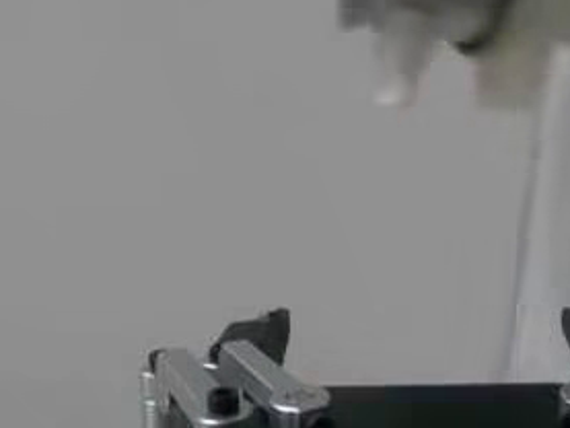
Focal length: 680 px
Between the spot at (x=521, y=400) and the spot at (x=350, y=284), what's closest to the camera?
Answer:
the spot at (x=521, y=400)
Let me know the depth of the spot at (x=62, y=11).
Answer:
0.656m
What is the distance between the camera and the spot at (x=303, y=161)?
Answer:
0.673m
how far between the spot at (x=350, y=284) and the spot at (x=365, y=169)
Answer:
0.118m
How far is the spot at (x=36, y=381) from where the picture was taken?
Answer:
0.727m
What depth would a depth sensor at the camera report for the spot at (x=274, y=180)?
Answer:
0.678m
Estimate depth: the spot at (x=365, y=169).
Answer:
0.672m
